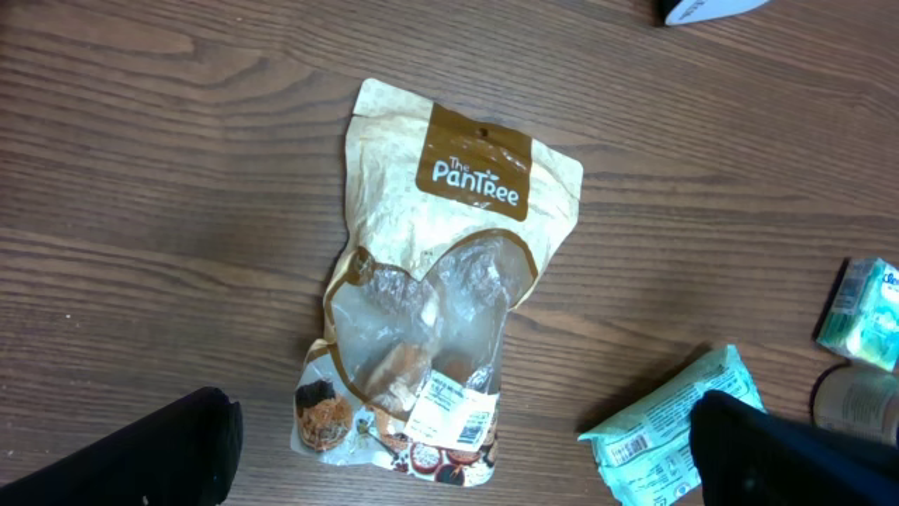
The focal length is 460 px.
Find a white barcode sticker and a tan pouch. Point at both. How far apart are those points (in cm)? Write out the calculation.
White barcode sticker: at (451, 416), depth ≈ 26.6 cm
Tan pouch: at (464, 191), depth ≈ 26.2 cm
Gap in the image plane ≈ 13.1 cm
Depth gap = 26.6 - 26.2 = 0.4 cm
Distance = √(gap in the image plane² + depth gap²) = √(13.1² + 0.4²) = 13.1 cm
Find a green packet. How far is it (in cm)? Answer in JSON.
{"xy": [860, 329], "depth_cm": 34.2}
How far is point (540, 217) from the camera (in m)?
0.280
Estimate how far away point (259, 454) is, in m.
0.277
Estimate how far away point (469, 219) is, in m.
0.259
